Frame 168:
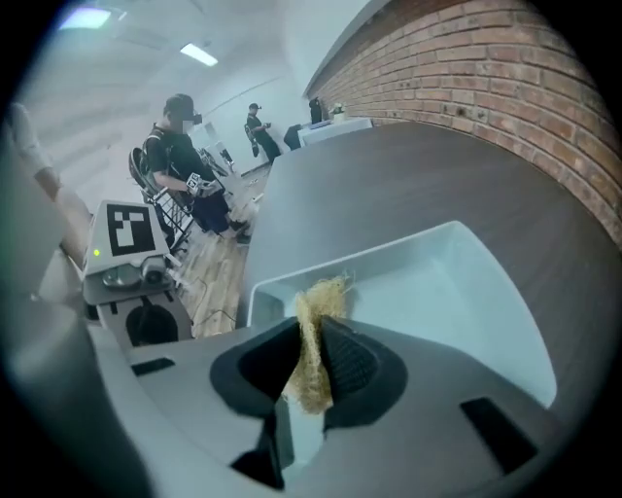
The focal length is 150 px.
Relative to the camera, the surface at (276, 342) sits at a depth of eight centimetres.
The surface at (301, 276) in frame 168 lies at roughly thirteen centimetres from the camera.
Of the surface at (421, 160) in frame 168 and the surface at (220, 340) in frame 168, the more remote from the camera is the surface at (421, 160) in frame 168.
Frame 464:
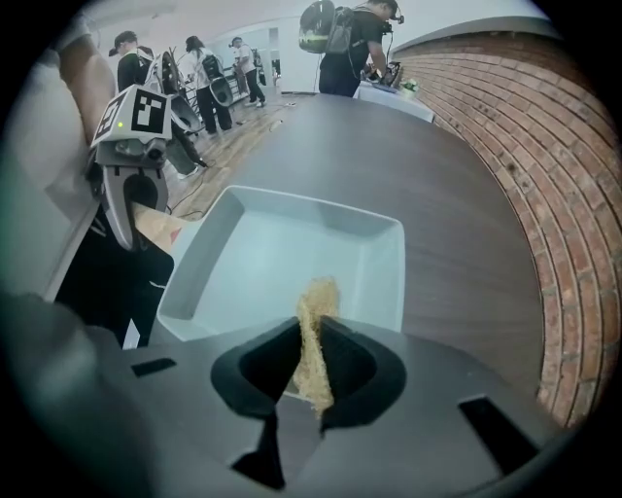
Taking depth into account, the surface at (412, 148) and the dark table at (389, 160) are thirteen centimetres apart.
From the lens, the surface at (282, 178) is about twenty-one centimetres away.
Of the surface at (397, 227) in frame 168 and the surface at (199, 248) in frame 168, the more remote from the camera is the surface at (199, 248) in frame 168.
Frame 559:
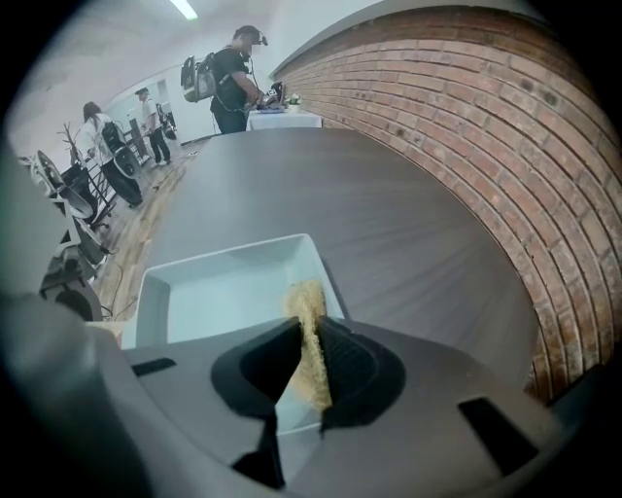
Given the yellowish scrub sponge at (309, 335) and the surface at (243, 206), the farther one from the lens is the surface at (243, 206).
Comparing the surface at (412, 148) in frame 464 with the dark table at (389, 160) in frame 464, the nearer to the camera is the dark table at (389, 160) in frame 464.
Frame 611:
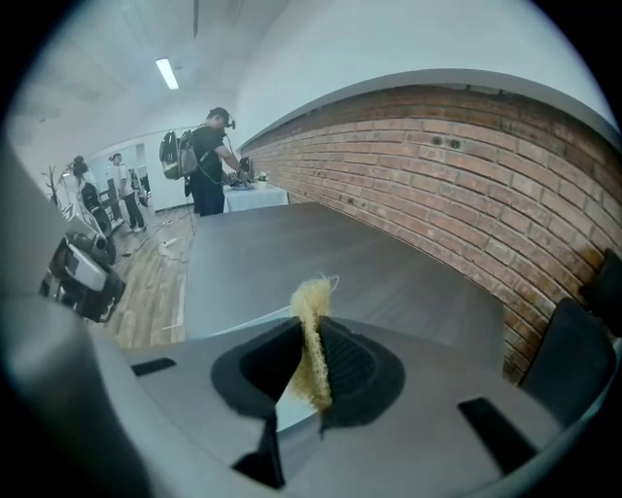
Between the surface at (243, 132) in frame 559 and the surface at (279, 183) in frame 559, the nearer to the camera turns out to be the surface at (279, 183) in frame 559.
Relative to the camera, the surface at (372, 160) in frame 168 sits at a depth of thirty-one centimetres.
